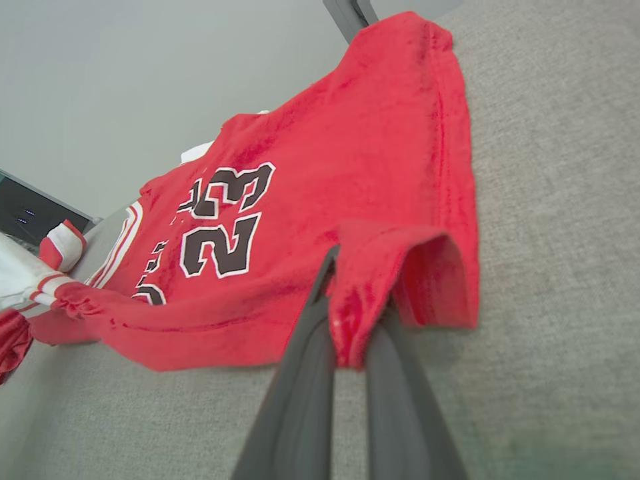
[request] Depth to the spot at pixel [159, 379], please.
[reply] about 8.2 in
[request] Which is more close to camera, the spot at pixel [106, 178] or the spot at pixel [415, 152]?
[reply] the spot at pixel [415, 152]
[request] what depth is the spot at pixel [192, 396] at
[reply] about 7.3 in
